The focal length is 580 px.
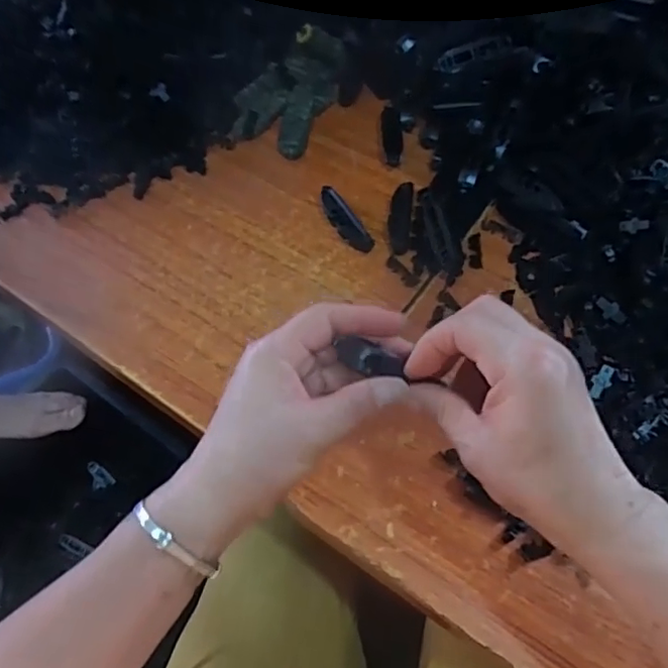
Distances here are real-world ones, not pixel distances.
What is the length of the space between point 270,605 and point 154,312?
26.4 centimetres

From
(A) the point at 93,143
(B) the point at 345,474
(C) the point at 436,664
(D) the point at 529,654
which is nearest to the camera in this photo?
(D) the point at 529,654

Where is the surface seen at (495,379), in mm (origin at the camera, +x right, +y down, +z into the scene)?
(77, 22, 277)

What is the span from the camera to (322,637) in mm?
509

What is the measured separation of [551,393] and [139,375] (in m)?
0.317

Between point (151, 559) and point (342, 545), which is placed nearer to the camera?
point (151, 559)

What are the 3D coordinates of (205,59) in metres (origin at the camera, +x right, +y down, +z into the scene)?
(-0.132, -0.281, 0.598)

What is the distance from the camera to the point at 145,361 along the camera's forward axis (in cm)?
46.3

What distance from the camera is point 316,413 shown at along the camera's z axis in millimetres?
302

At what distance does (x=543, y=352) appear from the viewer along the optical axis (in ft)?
0.901

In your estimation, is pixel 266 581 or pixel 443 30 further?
pixel 443 30

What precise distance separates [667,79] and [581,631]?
1.545 feet

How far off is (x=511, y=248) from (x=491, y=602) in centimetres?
29.4

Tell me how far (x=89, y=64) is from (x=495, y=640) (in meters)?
0.586

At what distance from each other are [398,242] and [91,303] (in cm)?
27.0

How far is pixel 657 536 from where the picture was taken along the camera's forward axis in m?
0.257

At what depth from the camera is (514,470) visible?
0.891 ft

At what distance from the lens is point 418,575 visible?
0.379m

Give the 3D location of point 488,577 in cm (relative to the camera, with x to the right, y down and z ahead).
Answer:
(10.1, 15.9, 38.2)

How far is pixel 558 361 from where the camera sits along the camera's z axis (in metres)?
0.274

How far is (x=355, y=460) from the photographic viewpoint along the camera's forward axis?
0.421m

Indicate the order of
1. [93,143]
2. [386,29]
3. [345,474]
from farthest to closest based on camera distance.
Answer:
[386,29], [93,143], [345,474]
